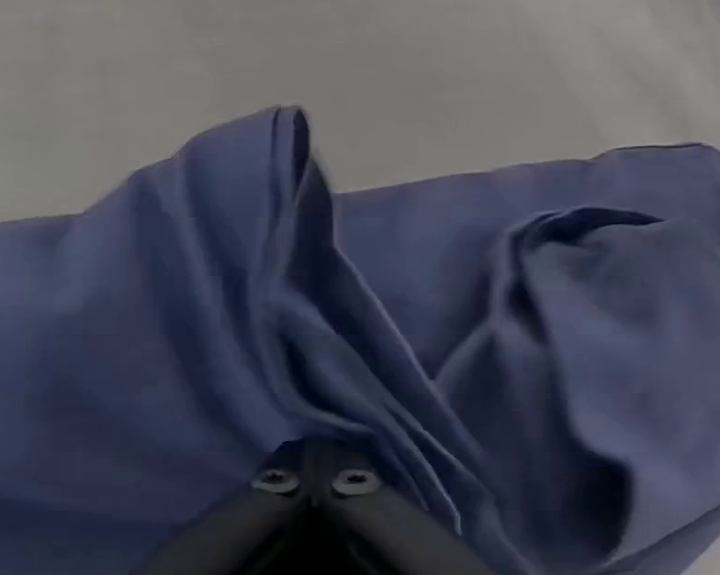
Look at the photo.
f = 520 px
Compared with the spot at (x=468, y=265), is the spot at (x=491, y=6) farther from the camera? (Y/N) Y
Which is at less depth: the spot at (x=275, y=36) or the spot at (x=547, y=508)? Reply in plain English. Between the spot at (x=275, y=36) and the spot at (x=547, y=508), the lens is nearest to the spot at (x=547, y=508).
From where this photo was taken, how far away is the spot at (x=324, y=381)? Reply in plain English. In camera coordinates, the spot at (x=324, y=381) has a depth of 120 mm.
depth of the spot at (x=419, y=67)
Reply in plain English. The camera depth at the spot at (x=419, y=67) is 248 mm.
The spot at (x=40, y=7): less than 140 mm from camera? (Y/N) N
